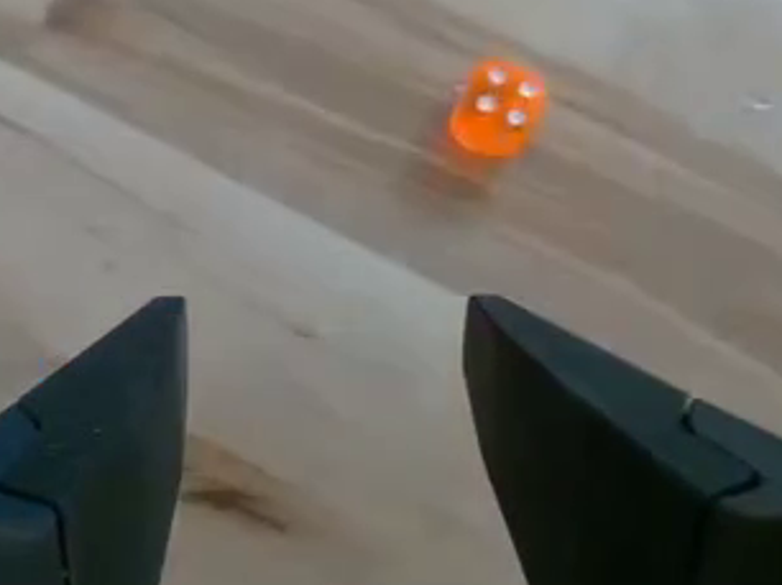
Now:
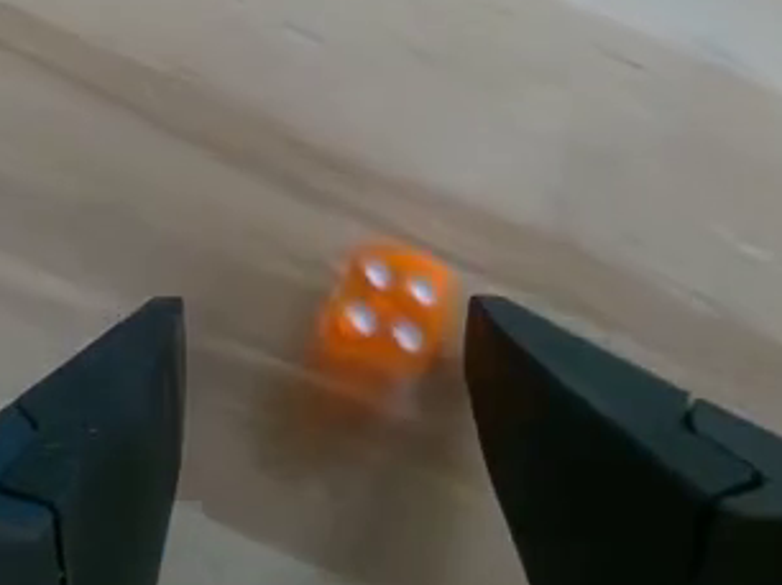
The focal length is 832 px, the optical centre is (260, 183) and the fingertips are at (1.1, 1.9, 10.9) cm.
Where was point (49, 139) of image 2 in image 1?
out of view
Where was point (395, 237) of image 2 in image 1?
[503, 72]
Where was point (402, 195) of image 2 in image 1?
[508, 46]
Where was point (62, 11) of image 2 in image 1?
out of view
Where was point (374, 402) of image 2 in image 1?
[485, 176]
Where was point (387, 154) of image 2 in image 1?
[498, 18]
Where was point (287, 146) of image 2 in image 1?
[429, 8]
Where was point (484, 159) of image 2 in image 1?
[567, 28]
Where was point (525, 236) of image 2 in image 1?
[596, 80]
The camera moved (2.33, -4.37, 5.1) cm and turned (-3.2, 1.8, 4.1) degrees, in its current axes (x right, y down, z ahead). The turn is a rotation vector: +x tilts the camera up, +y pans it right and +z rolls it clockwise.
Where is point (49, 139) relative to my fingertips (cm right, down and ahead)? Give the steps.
Same point in image 1: out of view, so can't triangulate
Estimated depth ≈ 12.3 cm
Right of the camera = (x − centre x) × depth ÷ focal length = (49 − 260) × 12.3 ÷ 832 = -3.1 cm
Down from the camera = (y − centre y) × depth ÷ focal length = (139 − 183) × 12.3 ÷ 832 = -0.7 cm
From the fingertips = (right, down, depth) − fingertips = (-3.1, -0.7, 12.3) − (1.1, 1.9, 10.9) = (-4.2, -2.6, 1.4) cm
Between the fingers? no
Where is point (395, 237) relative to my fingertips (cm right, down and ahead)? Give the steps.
Same point in image 1: (503, 72)
Lens distortion: small
With the camera's turn undone = (503, 72) rotated by (3.2, -1.8, -4.1) degrees = (467, 9)
Disparity in y = 9 − 237 = -228 px
Pixels from centre = 9 − 183 = -174 px
Depth = (focal length × move down − pixels from centre × move ahead) ÷ disparity = (832 × (-4.37) − (-174) × 5.1) ÷ (-228) = (-3635.84 − (-887.4)) ÷ (-228) = -2748.44 ÷ (-228) = 12.1 cm
Right of the camera = (x − centre x) × depth ÷ focal length = (395 − 260) × 12.1 ÷ 832 = 2.0 cm
Down from the camera = (y − centre y) × depth ÷ focal length = (237 − 183) × 12.1 ÷ 832 = 0.8 cm
From the fingertips = (right, down, depth) − fingertips = (2.0, 0.8, 12.1) − (1.1, 1.9, 10.9) = (0.9, -1.1, 1.2) cm
Between the fingers? maybe
